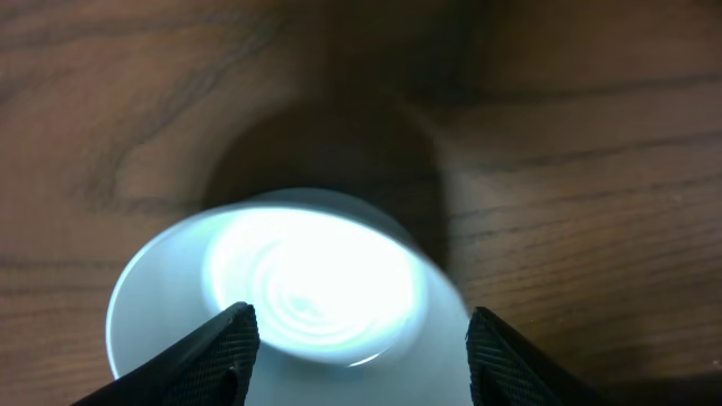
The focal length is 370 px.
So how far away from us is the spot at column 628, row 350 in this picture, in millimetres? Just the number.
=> 160
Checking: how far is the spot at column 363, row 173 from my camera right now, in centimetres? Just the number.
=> 13.8
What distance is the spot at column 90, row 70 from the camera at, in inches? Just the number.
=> 5.1
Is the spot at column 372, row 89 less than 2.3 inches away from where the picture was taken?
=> no
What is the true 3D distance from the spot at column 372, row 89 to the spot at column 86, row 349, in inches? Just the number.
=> 7.2
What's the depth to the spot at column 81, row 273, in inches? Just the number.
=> 6.3
